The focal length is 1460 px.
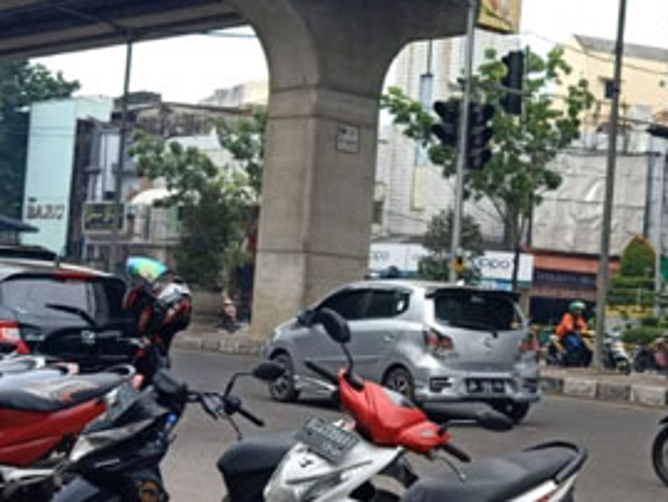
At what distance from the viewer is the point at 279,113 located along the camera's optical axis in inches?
1025

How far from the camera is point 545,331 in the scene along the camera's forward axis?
34.1 m

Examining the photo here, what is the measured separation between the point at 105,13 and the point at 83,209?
31.3 m

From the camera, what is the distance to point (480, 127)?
83.6 ft

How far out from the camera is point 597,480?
10946 mm

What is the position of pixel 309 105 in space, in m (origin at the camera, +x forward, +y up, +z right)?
(25.37, 2.51, -0.43)

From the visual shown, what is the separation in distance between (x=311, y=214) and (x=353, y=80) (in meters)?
2.48

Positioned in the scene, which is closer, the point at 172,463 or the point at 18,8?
the point at 172,463

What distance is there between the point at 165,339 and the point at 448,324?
28.2 ft

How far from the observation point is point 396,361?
15.0 meters

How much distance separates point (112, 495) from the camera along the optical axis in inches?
224

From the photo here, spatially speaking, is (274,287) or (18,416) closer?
(18,416)

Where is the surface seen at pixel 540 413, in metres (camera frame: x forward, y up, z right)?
(17.40, -1.94, 2.45)

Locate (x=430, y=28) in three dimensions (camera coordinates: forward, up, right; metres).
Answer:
(26.45, 4.00, 1.74)

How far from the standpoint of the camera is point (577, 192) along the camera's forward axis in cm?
5422

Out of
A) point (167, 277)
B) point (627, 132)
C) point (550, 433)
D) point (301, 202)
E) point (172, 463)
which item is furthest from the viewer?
point (627, 132)

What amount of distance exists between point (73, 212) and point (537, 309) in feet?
79.0

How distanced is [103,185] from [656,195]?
25.1 metres

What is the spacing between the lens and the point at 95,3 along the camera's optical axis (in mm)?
31551

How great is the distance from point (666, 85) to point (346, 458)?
68128 mm

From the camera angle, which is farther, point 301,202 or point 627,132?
point 627,132

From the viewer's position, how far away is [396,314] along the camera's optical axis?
605 inches

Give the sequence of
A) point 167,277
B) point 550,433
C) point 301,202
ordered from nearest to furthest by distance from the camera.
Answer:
point 167,277, point 550,433, point 301,202
